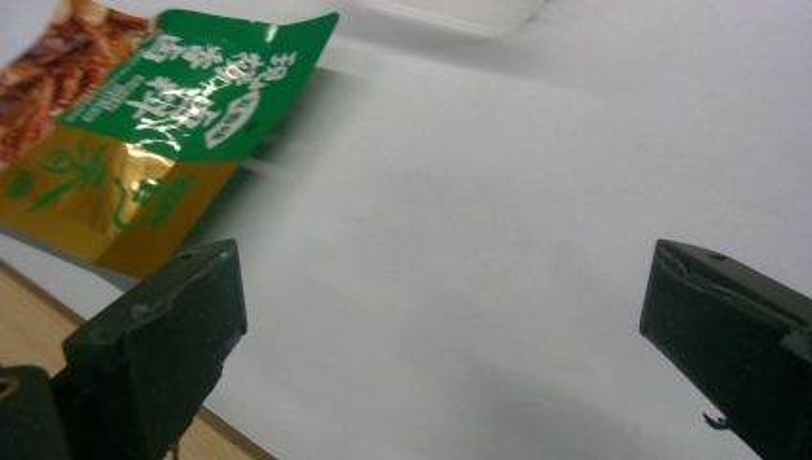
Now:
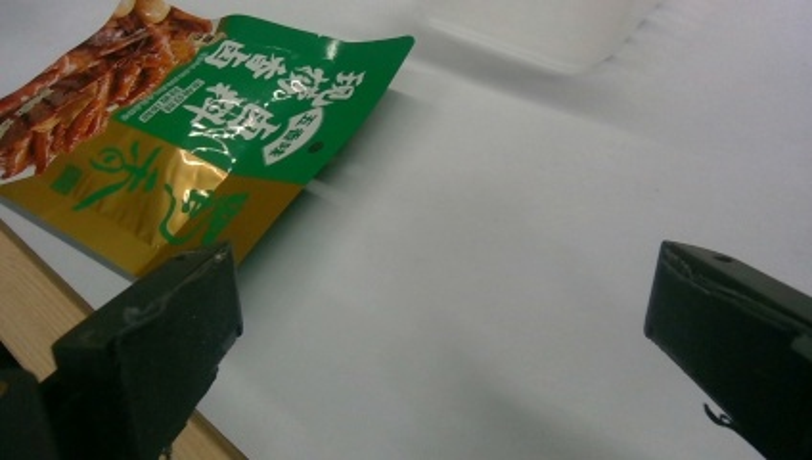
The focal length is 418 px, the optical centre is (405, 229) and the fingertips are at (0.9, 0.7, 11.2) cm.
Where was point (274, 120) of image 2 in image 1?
[215, 107]
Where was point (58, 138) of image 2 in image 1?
[7, 147]
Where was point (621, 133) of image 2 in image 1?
[545, 88]
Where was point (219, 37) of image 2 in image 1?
[156, 33]
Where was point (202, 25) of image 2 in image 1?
[139, 24]
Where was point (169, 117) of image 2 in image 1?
[112, 115]
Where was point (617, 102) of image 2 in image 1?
[542, 59]
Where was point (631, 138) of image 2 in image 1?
[554, 92]
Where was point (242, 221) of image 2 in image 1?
[186, 202]
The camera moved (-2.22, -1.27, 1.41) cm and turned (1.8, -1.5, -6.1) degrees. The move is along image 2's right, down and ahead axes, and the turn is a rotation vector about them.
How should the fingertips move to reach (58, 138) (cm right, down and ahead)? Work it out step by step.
Match in image 1: (7, 147)
Lens distortion: small
Corrected for the turn = (7, 147) rotated by (-1.8, 1.5, 6.1) degrees = (40, 122)
Disparity in x = 40 - 58 = -18 px
Pixels from centre = 40 - 405 = -365 px
Depth = (focal length * move right - pixels from centre * move ahead) / disparity = (418 * (-2.22) - (-365) * 1.41) / (-18) = (-927.96 - (-514.65)) / (-18) = -413.31 / (-18) = 23.0 cm
Right of the camera ≈ -19.3 cm
Down from the camera ≈ -5.0 cm
From the fingertips = (right, down, depth) - fingertips = (-19.3, -5.0, 23.0) - (0.9, 0.7, 11.2) = (-20.2, -5.7, 11.8) cm
If I closed now, would that point be between the fingertips? no
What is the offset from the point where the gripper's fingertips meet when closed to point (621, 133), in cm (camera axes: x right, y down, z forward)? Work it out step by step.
Match in image 1: (545, 88)
Lens distortion: small
Corrected for the turn = (545, 88) rotated by (-1.8, 1.5, 6.1) degrees = (569, 117)
Disparity in x = 569 - 621 = -52 px
Pixels from centre = 569 - 405 = 164 px
Depth = (focal length * move right - pixels from centre * move ahead) / disparity = (418 * (-2.22) - 164 * 1.41) / (-52) = (-927.96 - 231.24) / (-52) = -1159.2 / (-52) = 22.3 cm
Right of the camera = (x - centre x) * depth / focal length = (621 - 405) * 22.3 / 418 = 11.5 cm
Down from the camera = (y - centre y) * depth / focal length = (133 - 229) * 22.3 / 418 = -5.1 cm
From the fingertips = (right, down, depth) - fingertips = (11.5, -5.1, 22.3) - (0.9, 0.7, 11.2) = (10.6, -5.8, 11.1) cm
If I closed now, would that point be between the fingertips? no
